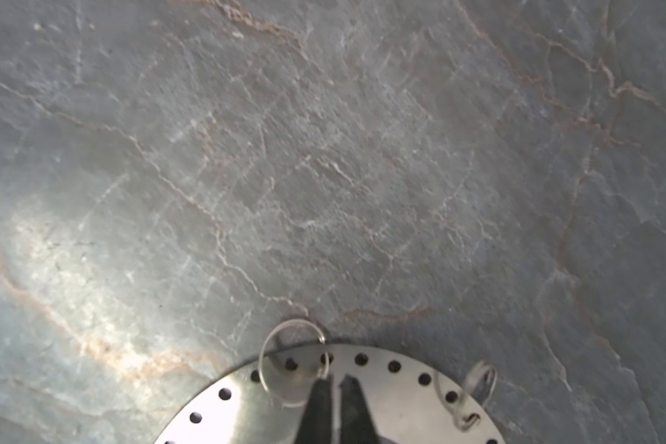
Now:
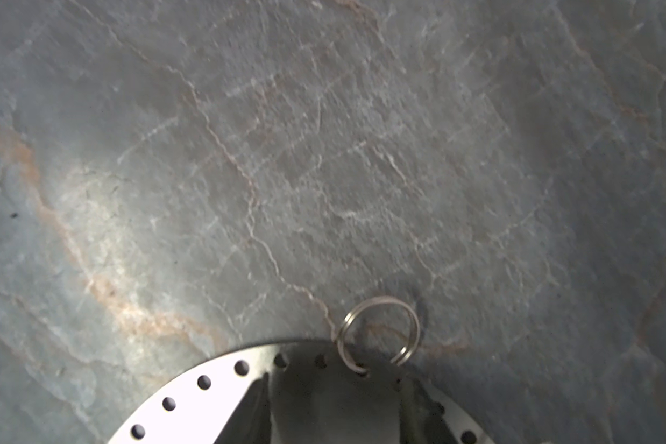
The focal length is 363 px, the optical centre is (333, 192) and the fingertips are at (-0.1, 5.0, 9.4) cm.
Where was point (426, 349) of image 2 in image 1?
[395, 319]
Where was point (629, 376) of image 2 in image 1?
[555, 295]
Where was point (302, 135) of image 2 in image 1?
[251, 162]
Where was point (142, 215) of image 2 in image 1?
[117, 271]
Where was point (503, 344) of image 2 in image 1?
[456, 297]
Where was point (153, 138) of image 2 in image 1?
[108, 198]
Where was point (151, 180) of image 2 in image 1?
[117, 237]
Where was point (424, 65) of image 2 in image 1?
[348, 74]
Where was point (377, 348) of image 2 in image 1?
[355, 329]
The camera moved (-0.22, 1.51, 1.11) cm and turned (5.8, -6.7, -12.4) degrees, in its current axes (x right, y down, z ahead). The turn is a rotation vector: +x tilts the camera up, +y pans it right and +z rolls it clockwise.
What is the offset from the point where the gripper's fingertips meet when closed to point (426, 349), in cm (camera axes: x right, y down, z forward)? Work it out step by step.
Same point in image 1: (395, 319)
Lens distortion: small
With the camera's turn undone = (395, 319) rotated by (-5.8, 6.7, 12.4) degrees = (408, 381)
Shift in y = 381 − 349 = 32 px
Pixels from centre = 381 − 192 = 189 px
Depth = (focal length × move down − pixels from centre × move ahead) / shift = (363 × 1.51 − 189 × 1.11) / 32 = (548.13 − 209.79) / 32 = 338.34 / 32 = 10.6 cm
Right of the camera ≈ 2.7 cm
Down from the camera ≈ 4.3 cm
Offset = (right, down, depth) − fingertips = (2.7, 4.3, 10.6) − (-0.1, 5.0, 9.4) = (2.8, -0.7, 1.2) cm
Between the fingers? maybe
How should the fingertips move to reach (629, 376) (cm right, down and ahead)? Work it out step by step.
Same point in image 1: (555, 295)
Lens distortion: small
With the camera's turn undone = (555, 295) rotated by (-5.8, 6.7, 12.4) degrees = (593, 403)
Shift in x = 593 − 629 = -36 px
Pixels from centre = 593 − 333 = 260 px
Depth = (focal length × move right − pixels from centre × move ahead) / shift = (363 × (-0.22) − 260 × 1.11) / (-36) = (-79.86 − 288.6) / (-36) = -368.46 / (-36) = 10.2 cm
Right of the camera ≈ 8.3 cm
Down from the camera ≈ 4.9 cm
Offset = (right, down, depth) − fingertips = (8.3, 4.9, 10.2) − (-0.1, 5.0, 9.4) = (8.4, -0.1, 0.8) cm
Between the fingers? no
